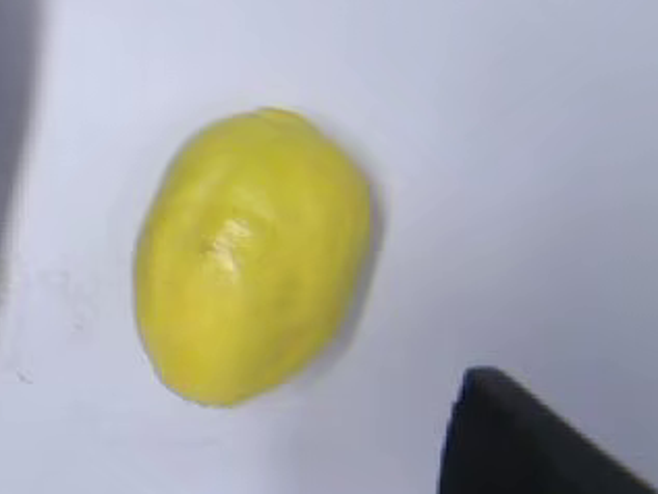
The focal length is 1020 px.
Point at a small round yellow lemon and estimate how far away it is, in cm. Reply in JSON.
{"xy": [252, 256], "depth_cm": 26.9}
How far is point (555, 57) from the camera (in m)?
0.301
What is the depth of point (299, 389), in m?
0.329
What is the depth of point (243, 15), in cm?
31.2
